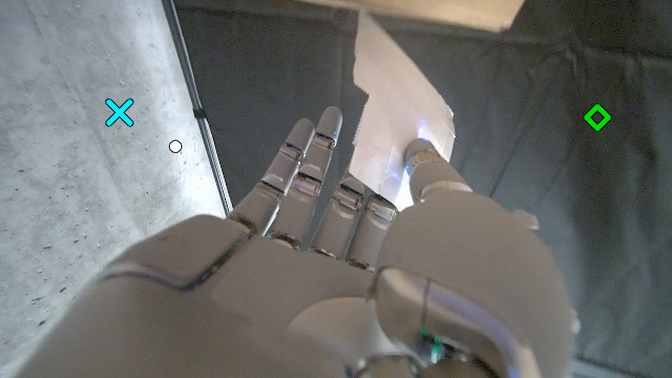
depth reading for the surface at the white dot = 26 inches
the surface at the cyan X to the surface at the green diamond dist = 38 inches
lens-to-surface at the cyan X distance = 20 inches
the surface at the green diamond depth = 18 inches
